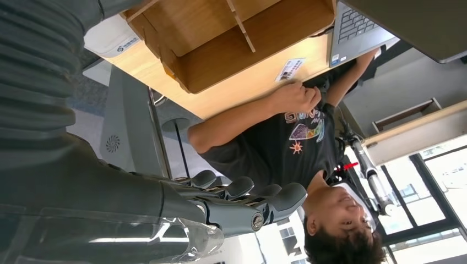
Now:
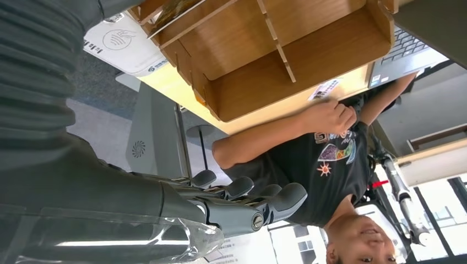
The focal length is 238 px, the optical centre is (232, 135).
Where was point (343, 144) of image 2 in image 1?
[313, 124]
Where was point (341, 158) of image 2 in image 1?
[311, 136]
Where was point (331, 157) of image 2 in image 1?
[302, 135]
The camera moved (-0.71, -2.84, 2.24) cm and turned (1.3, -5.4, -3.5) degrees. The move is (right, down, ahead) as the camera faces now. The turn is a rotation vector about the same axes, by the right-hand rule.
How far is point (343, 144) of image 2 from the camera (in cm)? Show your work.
In image 1: (313, 124)
Lens distortion: small
Without the rotation = (313, 124) rotated by (-1.3, 5.4, 3.5) degrees = (339, 135)
Disparity in y = 135 - 144 = -9 px, too small to triangulate
Depth by eye ~ 69.5 cm
